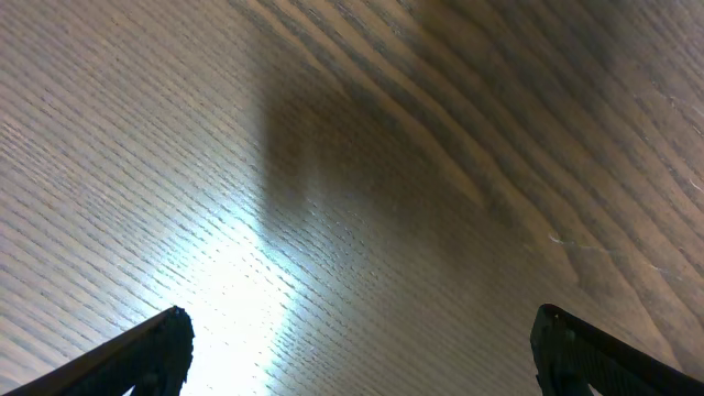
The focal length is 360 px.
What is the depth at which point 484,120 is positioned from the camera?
155mm

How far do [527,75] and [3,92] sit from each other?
214mm

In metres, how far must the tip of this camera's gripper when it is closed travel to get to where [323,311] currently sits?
0.07

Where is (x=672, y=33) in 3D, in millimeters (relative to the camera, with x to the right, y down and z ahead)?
(138, -72, 153)

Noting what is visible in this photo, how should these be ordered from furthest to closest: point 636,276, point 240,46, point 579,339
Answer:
point 636,276 > point 240,46 > point 579,339

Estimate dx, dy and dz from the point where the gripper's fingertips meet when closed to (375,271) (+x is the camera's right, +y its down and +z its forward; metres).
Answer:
(0.011, -0.001, 0.068)

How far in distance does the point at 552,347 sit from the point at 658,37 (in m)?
0.15

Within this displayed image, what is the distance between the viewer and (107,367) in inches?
2.67

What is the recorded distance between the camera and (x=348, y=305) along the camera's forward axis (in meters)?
0.17

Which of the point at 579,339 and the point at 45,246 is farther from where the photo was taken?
the point at 45,246

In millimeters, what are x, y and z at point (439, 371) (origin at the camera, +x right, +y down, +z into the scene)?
(42, 85, 175)

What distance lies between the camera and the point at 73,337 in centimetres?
16.0

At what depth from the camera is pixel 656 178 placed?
6.49 inches

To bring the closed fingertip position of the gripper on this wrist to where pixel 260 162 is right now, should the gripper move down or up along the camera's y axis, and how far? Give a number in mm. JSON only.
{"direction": "up", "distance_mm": 49}

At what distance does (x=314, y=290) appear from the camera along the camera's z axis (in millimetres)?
163

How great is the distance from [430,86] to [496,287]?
0.322 ft

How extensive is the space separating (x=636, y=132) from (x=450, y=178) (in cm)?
8.8

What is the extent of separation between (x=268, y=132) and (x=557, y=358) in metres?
0.12

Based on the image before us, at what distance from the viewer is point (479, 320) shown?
0.17 m

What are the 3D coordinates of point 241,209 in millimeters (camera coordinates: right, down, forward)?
(-49, 5, 155)

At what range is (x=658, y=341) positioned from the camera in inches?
7.10

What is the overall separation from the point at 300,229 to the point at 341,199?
22 millimetres

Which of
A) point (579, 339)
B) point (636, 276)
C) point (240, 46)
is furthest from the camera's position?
point (636, 276)

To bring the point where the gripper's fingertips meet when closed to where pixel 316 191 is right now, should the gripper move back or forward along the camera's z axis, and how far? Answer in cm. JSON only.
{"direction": "forward", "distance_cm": 6.0}

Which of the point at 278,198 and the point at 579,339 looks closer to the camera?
the point at 579,339

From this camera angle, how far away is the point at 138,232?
0.15m
